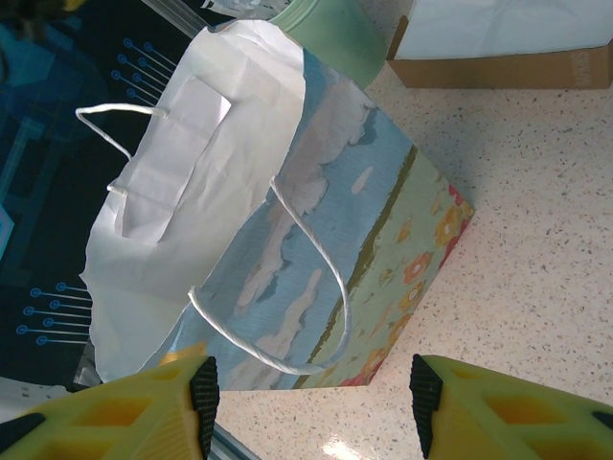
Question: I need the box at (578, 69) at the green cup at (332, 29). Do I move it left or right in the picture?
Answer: left

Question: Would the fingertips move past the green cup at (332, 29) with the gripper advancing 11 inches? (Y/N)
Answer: N

